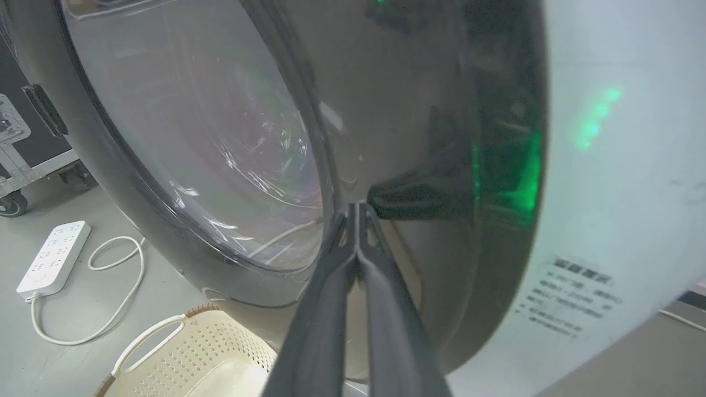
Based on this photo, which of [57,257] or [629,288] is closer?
[629,288]

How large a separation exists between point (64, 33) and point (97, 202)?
0.931m

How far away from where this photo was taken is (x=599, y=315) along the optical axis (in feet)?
0.372

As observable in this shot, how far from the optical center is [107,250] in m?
0.746

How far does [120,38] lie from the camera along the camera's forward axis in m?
0.224

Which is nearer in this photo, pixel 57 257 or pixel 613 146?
pixel 613 146

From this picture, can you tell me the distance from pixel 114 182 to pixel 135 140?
2.48 inches

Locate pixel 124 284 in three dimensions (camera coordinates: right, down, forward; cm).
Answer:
(-57.3, 22.3, 66.0)

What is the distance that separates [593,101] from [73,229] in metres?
1.153

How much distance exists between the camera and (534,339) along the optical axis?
14.2cm

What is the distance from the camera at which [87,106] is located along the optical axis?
27.7cm

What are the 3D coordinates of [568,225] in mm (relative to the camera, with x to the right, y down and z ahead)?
(82, 11, 100)

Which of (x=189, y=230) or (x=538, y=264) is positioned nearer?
(x=538, y=264)

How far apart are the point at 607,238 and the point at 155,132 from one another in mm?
374

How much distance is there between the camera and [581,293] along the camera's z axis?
11.2cm

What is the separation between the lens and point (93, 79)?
26.2 cm

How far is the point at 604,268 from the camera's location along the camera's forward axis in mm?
101
